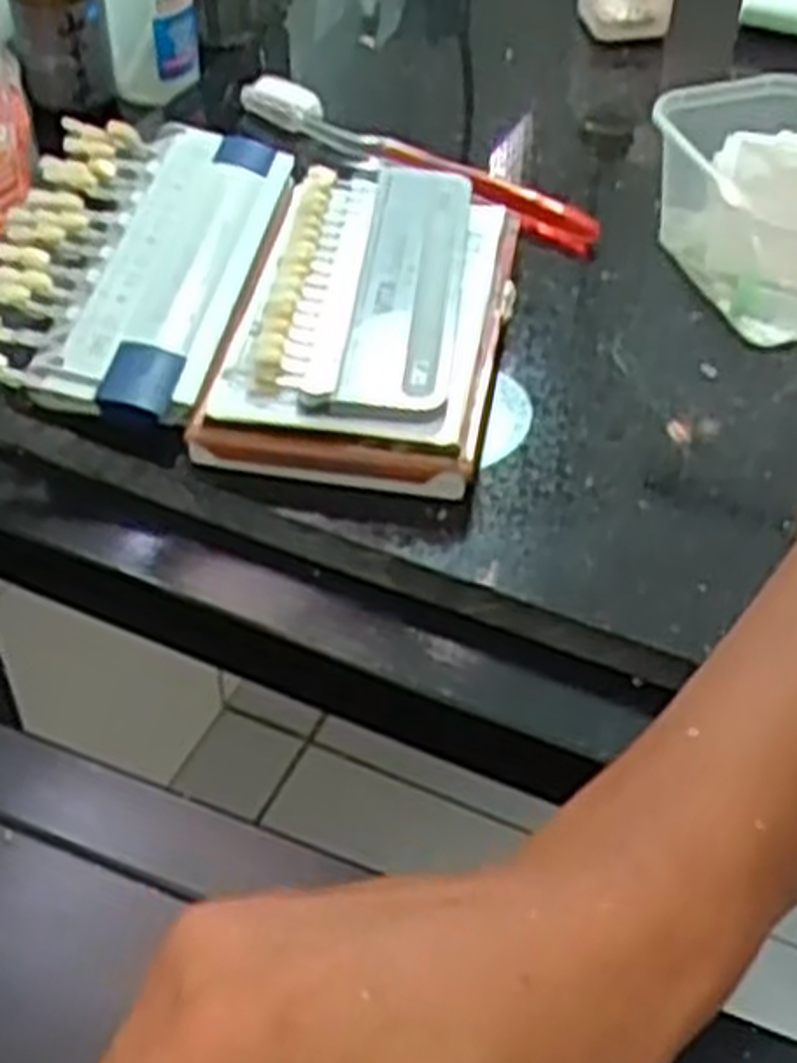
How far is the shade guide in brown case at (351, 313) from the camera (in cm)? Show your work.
Edges: (392, 165), (323, 485)
True span ≈ 12.1 cm
Span in the image = √((392 - 323)² + (485 - 165)²) = 327 px
Focal length ≈ 1290 px
Distance = focal length · true span / span in the image = 1290 · 12.1 / 327 = 47.7 cm
